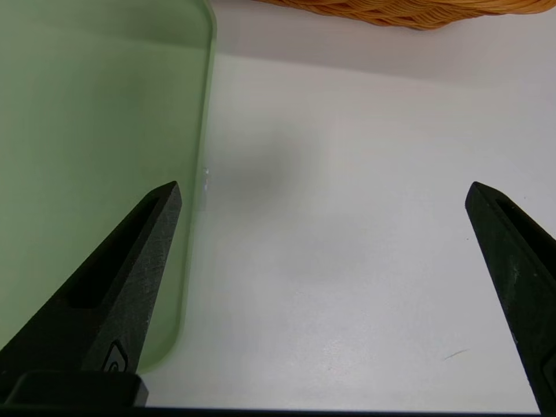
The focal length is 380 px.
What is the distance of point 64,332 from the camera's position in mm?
67

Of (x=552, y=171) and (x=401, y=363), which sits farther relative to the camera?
(x=552, y=171)

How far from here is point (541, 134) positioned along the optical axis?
295mm

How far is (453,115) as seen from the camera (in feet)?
0.95

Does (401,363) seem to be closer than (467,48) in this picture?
Yes

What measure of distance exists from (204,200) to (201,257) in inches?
1.58

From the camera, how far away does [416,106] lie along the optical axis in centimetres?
28.7

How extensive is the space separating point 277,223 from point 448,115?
0.16m

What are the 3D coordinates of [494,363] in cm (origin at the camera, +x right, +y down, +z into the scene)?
(16.3, 11.7, 27.5)

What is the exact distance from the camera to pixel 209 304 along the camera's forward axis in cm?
26.1

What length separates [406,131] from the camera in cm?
28.5

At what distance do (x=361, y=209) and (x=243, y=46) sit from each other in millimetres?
148

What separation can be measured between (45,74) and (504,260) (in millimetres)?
295

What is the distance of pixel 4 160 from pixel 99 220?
2.89 inches

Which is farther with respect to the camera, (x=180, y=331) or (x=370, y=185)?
(x=370, y=185)

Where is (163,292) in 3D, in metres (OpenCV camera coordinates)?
(-0.078, 0.057, 0.259)

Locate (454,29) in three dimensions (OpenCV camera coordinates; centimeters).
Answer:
(14.2, -14.4, 29.6)

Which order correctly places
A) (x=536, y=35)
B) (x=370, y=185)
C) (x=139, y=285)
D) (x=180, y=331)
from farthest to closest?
(x=536, y=35) → (x=370, y=185) → (x=180, y=331) → (x=139, y=285)

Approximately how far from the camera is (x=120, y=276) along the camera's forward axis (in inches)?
3.14

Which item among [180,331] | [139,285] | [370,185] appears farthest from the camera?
[370,185]

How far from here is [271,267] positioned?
0.27m

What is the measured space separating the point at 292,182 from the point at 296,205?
0.058 ft

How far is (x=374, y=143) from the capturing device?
281 millimetres
